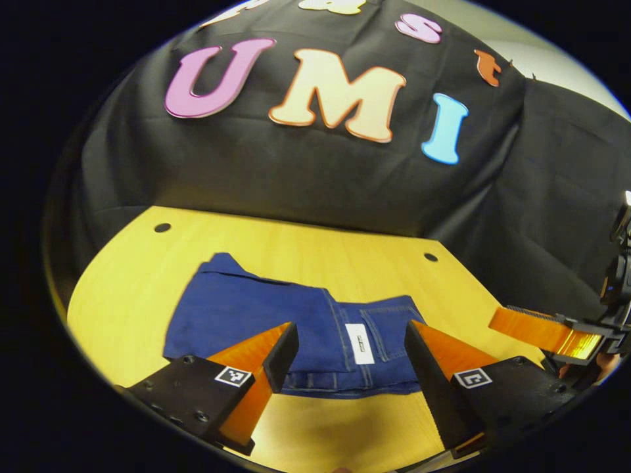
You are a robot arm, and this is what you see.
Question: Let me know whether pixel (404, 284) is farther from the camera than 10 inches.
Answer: yep

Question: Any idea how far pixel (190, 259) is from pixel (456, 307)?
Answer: 25.7 inches

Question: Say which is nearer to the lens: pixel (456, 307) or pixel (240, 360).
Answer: pixel (240, 360)

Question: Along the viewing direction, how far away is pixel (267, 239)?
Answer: 21.5 inches

